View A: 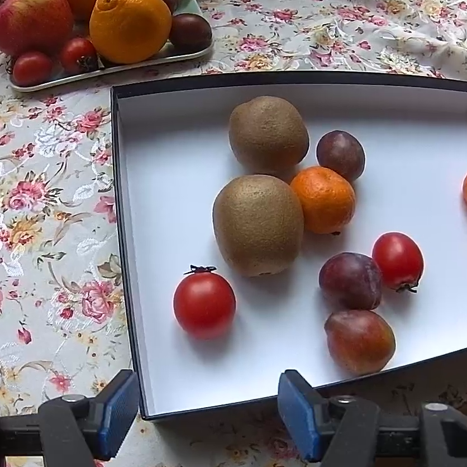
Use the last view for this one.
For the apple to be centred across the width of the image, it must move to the right.
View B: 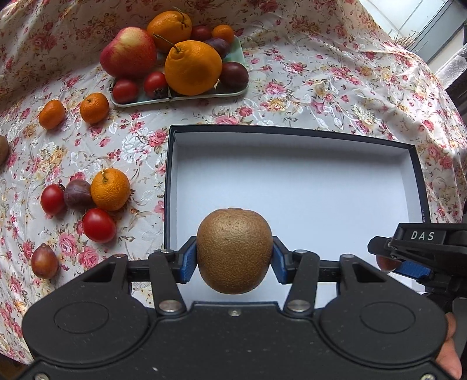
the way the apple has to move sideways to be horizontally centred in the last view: right.
